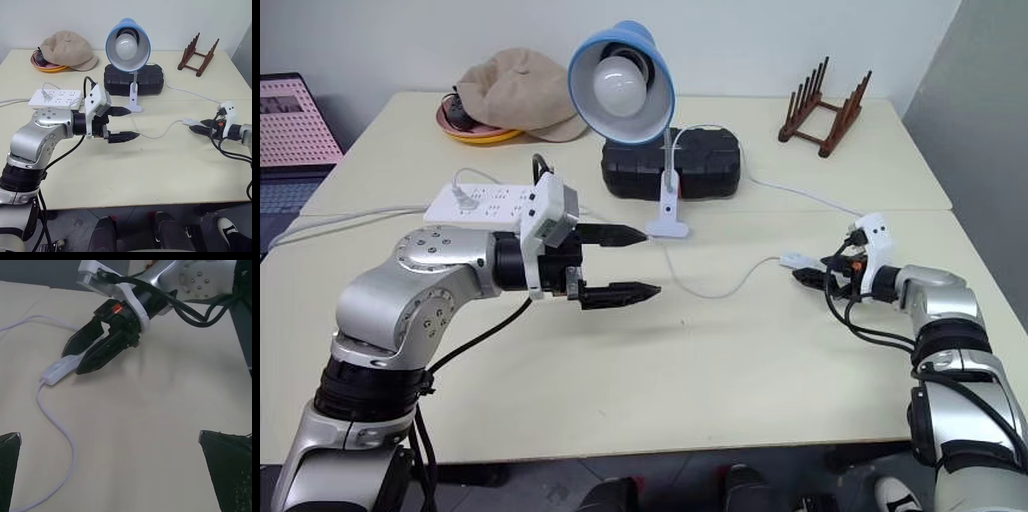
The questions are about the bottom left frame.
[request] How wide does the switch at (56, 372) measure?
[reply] 2.2 cm
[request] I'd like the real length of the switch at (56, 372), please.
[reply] 7.5 cm
